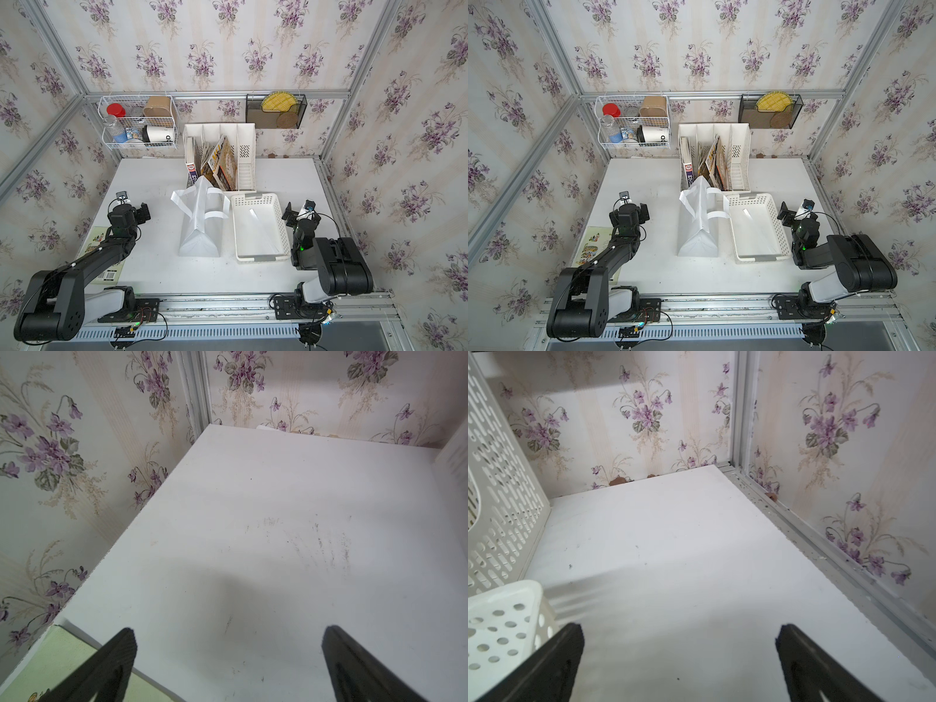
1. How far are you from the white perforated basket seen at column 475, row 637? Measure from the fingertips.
18.2 centimeters
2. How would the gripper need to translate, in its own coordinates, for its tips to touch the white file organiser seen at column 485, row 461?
left 23.6 centimeters, up 3.2 centimeters, forward 18.8 centimeters
